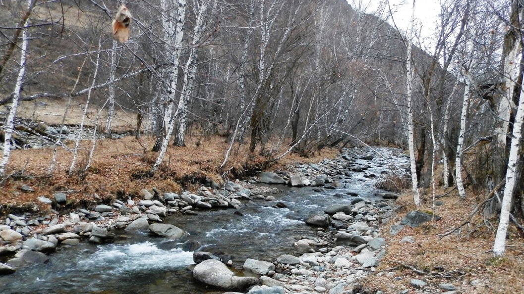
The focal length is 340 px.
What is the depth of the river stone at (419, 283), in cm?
509.8
